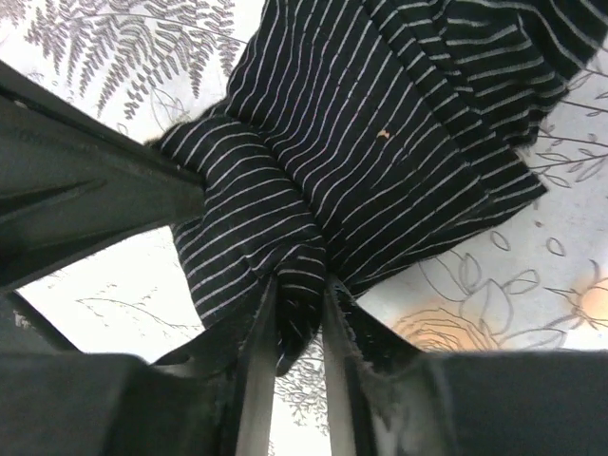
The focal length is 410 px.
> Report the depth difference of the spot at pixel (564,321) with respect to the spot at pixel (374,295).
about -2.7 cm
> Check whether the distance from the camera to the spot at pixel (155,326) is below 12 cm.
no
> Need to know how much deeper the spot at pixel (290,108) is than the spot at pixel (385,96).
about 2.1 cm
